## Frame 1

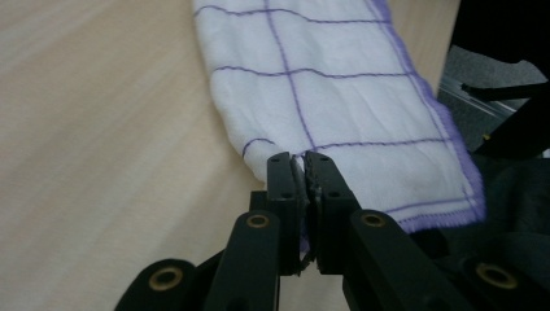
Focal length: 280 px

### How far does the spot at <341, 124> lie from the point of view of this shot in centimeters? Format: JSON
{"answer_cm": 14.9}

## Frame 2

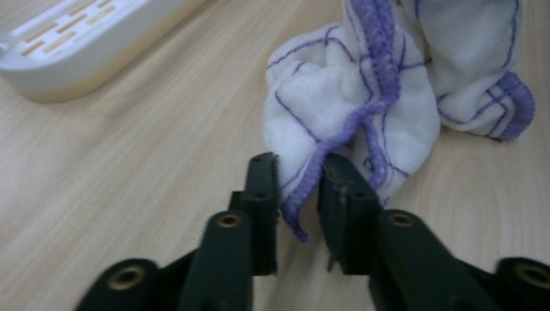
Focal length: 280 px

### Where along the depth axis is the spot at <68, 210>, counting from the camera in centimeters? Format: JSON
{"answer_cm": 12.7}

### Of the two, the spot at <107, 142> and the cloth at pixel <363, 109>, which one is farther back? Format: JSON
{"answer": "spot at <107, 142>"}

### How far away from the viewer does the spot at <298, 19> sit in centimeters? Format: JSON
{"answer_cm": 19.8}

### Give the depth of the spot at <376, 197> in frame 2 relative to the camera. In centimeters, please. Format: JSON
{"answer_cm": 7.2}

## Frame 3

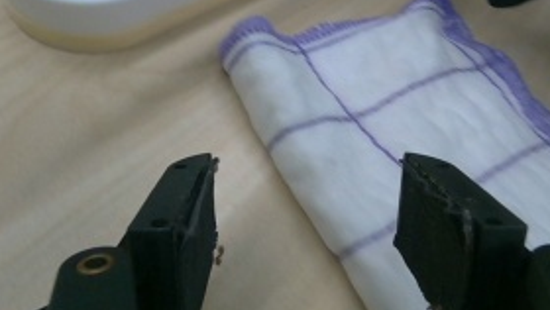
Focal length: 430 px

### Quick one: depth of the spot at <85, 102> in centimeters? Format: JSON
{"answer_cm": 15.3}

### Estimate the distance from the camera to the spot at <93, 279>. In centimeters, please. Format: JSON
{"answer_cm": 6.3}

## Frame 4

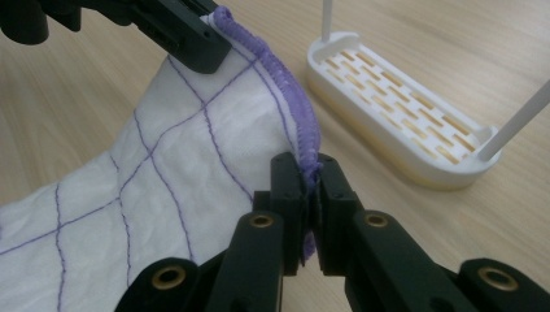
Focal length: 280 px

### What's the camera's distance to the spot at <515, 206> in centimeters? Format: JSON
{"answer_cm": 18.5}

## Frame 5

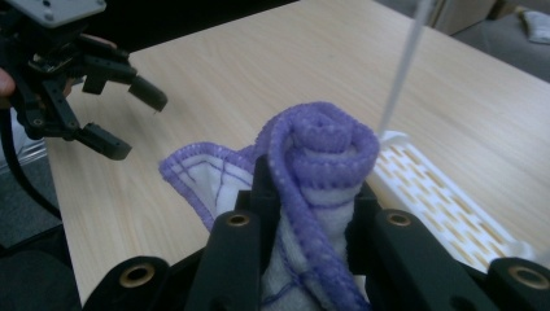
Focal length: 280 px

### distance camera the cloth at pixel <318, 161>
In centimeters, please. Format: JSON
{"answer_cm": 8.1}

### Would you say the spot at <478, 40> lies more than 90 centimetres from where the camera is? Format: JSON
{"answer": true}

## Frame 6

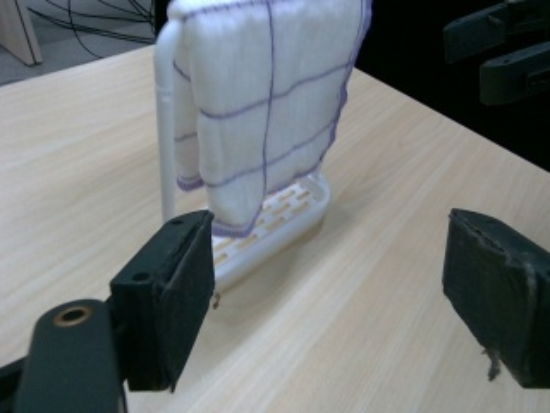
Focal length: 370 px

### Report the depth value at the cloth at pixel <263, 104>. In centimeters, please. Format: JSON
{"answer_cm": 19.1}

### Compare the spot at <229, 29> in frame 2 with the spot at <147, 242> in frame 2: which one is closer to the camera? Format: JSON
{"answer": "spot at <147, 242> in frame 2"}

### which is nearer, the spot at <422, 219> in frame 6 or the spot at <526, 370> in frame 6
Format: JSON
{"answer": "spot at <526, 370> in frame 6"}

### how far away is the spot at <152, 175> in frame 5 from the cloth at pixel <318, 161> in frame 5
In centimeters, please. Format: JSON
{"answer_cm": 25.7}

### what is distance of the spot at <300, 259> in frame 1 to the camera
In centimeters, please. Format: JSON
{"answer_cm": 8.4}

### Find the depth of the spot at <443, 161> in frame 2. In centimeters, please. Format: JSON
{"answer_cm": 13.9}

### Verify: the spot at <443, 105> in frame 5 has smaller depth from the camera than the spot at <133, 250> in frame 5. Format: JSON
{"answer": false}

